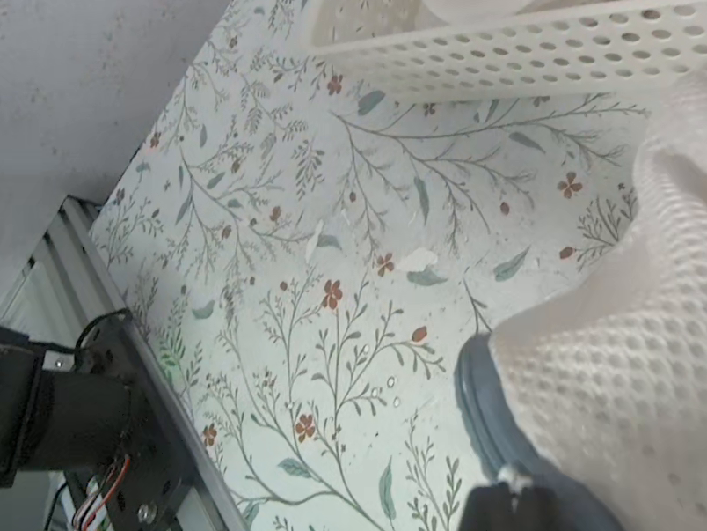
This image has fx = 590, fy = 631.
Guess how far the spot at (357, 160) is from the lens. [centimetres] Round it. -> about 44 centimetres
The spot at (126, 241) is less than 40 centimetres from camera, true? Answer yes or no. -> no
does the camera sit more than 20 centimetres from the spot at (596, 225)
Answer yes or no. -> yes
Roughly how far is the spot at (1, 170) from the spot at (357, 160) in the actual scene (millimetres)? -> about 449 millimetres
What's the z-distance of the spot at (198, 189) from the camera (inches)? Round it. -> about 23 inches
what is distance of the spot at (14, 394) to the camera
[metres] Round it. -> about 0.45 metres
